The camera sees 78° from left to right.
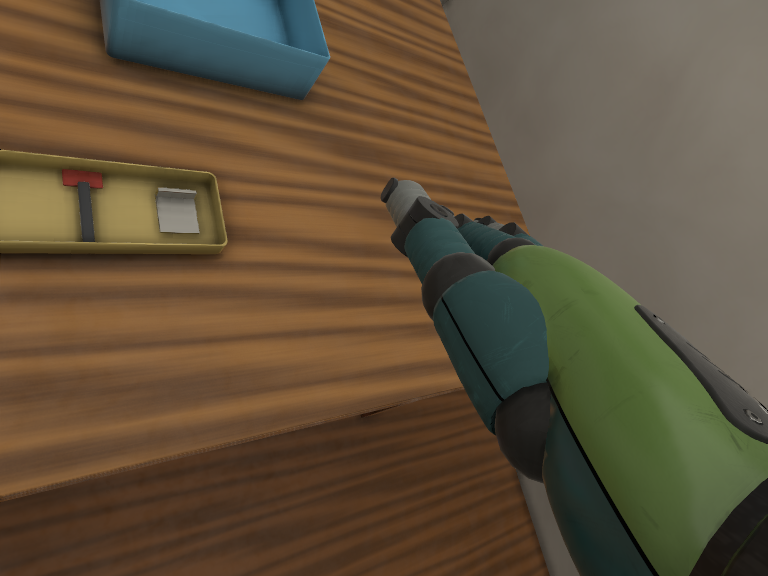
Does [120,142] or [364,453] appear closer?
[120,142]

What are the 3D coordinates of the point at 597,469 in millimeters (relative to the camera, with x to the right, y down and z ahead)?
(34, 29, 75)

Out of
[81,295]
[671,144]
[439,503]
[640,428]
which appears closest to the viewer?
[640,428]

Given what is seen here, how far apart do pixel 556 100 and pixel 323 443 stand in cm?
133.7

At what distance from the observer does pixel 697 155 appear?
4.122ft

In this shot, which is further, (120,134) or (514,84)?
(514,84)

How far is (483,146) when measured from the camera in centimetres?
109.4

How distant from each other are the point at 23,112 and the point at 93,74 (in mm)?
109

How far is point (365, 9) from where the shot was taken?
103.7 cm

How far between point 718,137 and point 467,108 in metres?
0.674

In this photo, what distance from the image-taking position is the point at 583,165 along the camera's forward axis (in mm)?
1511

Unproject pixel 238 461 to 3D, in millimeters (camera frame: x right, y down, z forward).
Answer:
(-382, 456, 1238)

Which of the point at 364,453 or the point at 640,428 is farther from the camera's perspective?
the point at 364,453

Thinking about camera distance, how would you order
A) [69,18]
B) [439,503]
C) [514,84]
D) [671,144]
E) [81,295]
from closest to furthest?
[81,295] < [69,18] < [671,144] < [439,503] < [514,84]

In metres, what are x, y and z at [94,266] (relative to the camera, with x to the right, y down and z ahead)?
(-0.325, -0.024, 0.530)

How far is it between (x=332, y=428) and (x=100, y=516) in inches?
24.08

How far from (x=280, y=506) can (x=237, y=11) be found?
1146 millimetres

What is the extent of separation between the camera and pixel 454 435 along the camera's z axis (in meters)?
1.671

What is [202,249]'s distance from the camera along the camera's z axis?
1.935ft

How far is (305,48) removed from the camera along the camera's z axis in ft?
2.629

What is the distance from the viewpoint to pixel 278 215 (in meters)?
0.697

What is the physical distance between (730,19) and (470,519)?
1.610 metres

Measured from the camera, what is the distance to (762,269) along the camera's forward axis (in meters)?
1.155
